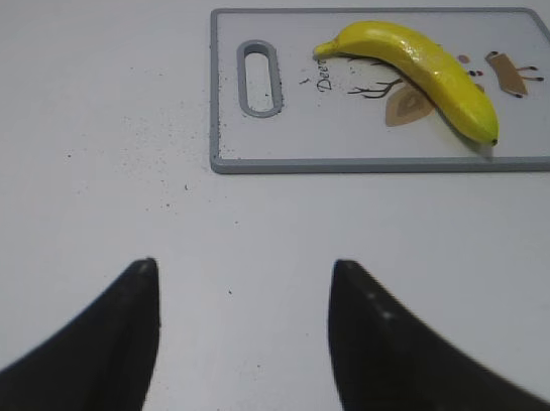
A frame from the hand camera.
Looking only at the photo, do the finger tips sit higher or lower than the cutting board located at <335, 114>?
lower
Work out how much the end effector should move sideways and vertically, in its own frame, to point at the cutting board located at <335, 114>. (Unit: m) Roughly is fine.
0.09 right; 0.04 down
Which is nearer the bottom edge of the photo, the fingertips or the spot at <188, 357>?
the spot at <188, 357>
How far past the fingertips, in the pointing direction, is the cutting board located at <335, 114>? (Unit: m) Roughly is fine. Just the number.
0.34
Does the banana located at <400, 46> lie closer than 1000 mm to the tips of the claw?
yes
